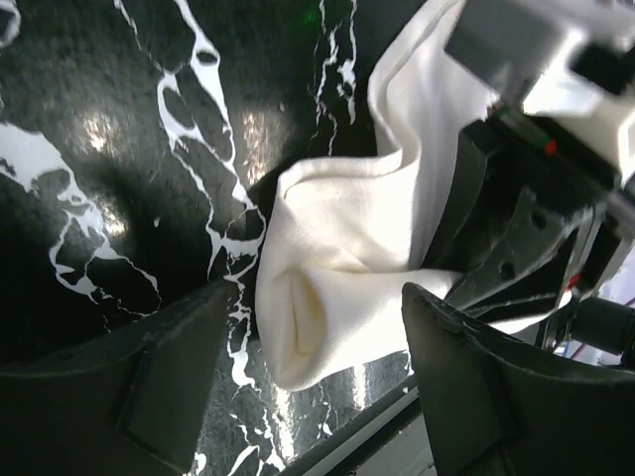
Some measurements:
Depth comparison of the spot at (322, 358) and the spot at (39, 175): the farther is the spot at (322, 358).
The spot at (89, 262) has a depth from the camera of 11.9 cm.
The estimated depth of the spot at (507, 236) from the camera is 16.2 cm.
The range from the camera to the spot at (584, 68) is 9.9 cm.
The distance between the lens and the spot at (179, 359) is 9.9 cm.
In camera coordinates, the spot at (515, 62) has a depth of 10.4 cm.
